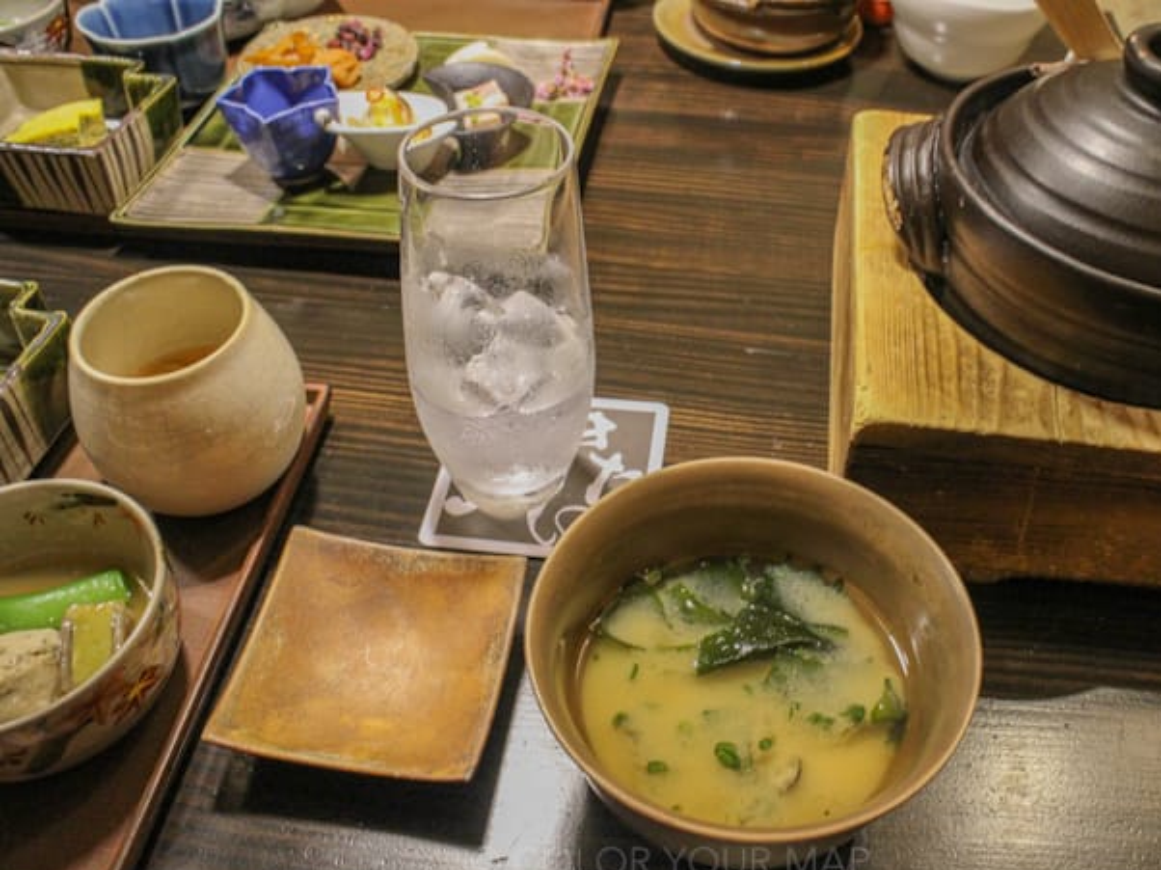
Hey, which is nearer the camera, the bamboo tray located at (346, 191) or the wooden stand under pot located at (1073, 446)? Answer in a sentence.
Comparing how far the bamboo tray located at (346, 191) and the wooden stand under pot located at (1073, 446) are from the camera, the nearer is the wooden stand under pot.
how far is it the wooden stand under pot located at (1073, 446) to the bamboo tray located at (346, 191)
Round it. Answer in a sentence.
Measured point to point, the wooden stand under pot located at (1073, 446) and the bamboo tray located at (346, 191) are 0.43 m apart.
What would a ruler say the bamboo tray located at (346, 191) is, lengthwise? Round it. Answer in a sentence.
End to end, the bamboo tray located at (346, 191) spans about 0.28 m.
